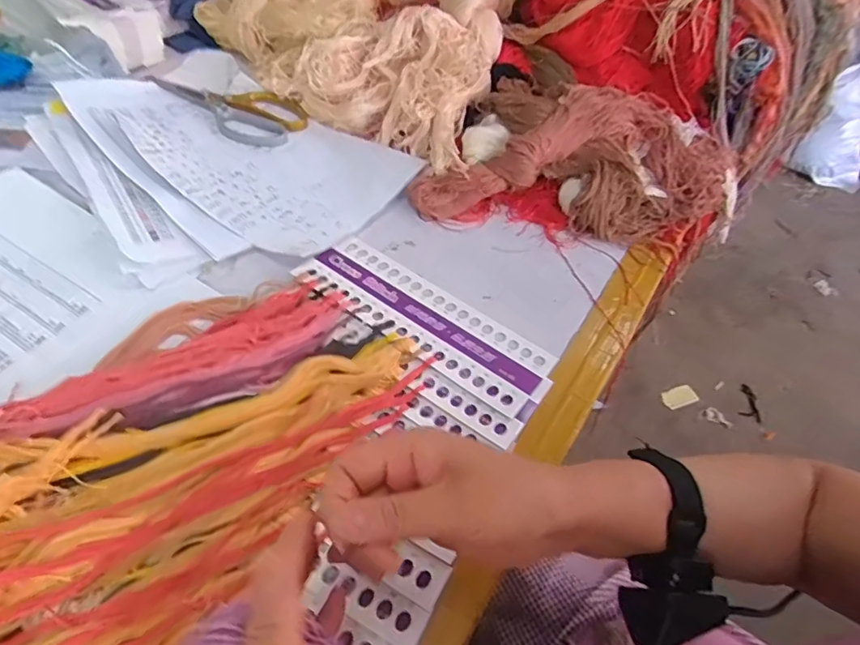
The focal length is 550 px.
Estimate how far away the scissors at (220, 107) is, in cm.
67.9
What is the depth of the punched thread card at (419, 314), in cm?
49.1
